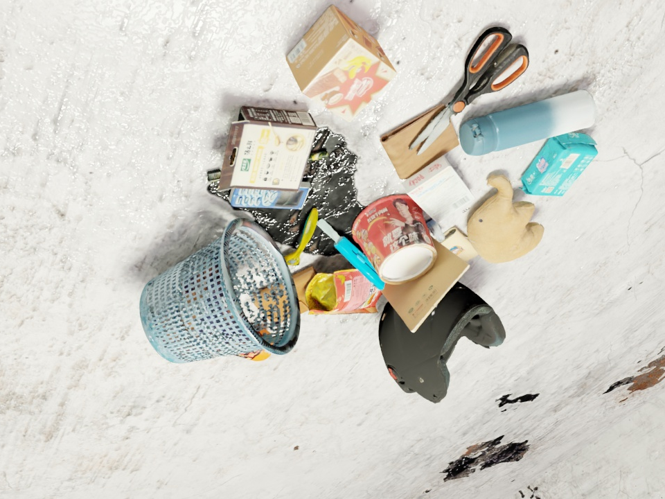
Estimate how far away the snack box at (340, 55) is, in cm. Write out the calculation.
Opposite edges: (303, 35), (373, 96)
True size across the view: about 12.0 cm
Size in pixels = sqrt((373 - 303)^2 + (96 - 35)^2) = 93 px
Focal length: about 640 px
Distance = focal length * true size / size in pixels = 640 * 12.0 / 93 = 82.6 cm
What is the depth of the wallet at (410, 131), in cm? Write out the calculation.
Opposite edges: (390, 160), (453, 126)
True size across the view: about 11.6 cm
Size in pixels = sqrt((453 - 390)^2 + (160 - 126)^2) = 72 px
Distance = focal length * true size / size in pixels = 640 * 11.6 / 72 = 103.1 cm
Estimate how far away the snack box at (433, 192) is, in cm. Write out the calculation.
Opposite edges: (427, 165), (457, 210)
True size across the view: about 9.4 cm
Size in pixels = sqrt((457 - 427)^2 + (210 - 165)^2) = 54 px
Distance = focal length * true size / size in pixels = 640 * 9.4 / 54 = 111.4 cm
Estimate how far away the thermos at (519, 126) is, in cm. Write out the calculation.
Opposite edges: (459, 141), (595, 106)
True size across the view: about 22.9 cm
Size in pixels = sqrt((595 - 459)^2 + (141 - 106)^2) = 140 px
Distance = focal length * true size / size in pixels = 640 * 22.9 / 140 = 104.7 cm
